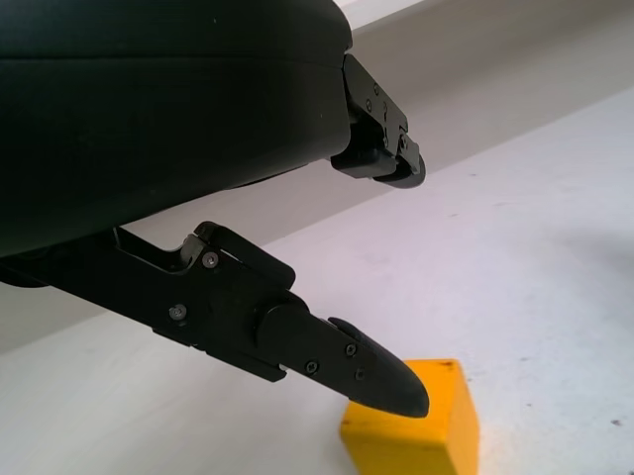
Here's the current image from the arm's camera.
Q1. Need depth of the yellow block located at [416, 429] from the camera. In centimeters, please.
A1. about 14.0 cm

Q2. checking depth order, the point at [268, 190] or the point at [525, 443] nearer the camera?
A2. the point at [525, 443]

Q3. The point at [576, 83] or the point at [599, 405], which one's closer?
A3. the point at [599, 405]

Q4. Which is nearest the camera out of the point at [631, 265] and the point at [501, 73]?
A4. the point at [631, 265]

Q5. Find the real distance, not the image one, between the yellow block located at [416, 429] and the point at [631, 265]. In centimeters, please.
A5. about 19.5 cm

Q6. Say the depth of the point at [582, 20]. In centimeters, please.
A6. about 50.9 cm

